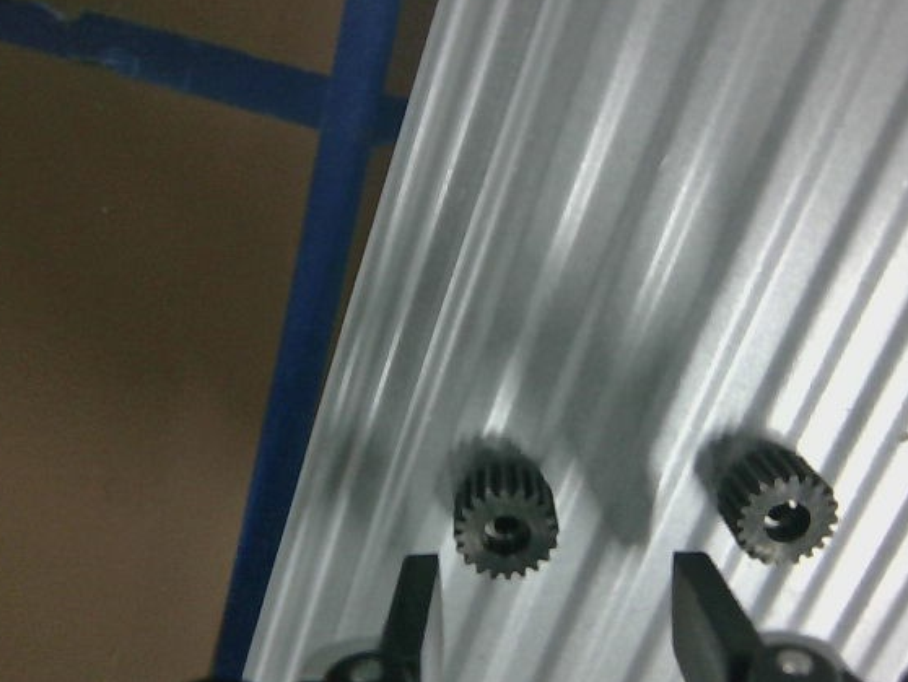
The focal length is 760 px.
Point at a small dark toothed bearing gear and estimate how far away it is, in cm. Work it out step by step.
Location: (505, 520)
Edges: (465, 478), (546, 559)
Size in the image = √((546 − 465)² + (559 − 478)²) = 115 px
True size ≈ 2.3 cm
Depth = focal length × true size ÷ size in the image = 760 × 2.3 ÷ 115 = 15.2 cm
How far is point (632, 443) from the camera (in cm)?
16.1
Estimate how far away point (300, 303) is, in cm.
15.5
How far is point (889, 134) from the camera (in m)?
0.143
